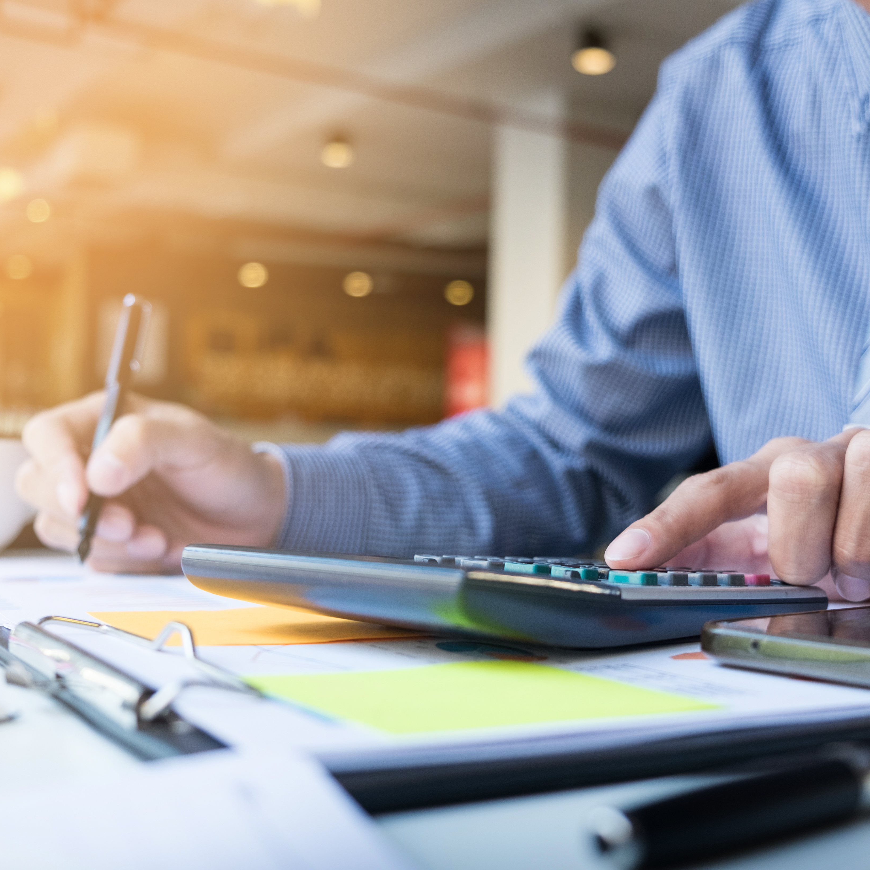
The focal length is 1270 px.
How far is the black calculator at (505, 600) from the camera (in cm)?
41.4
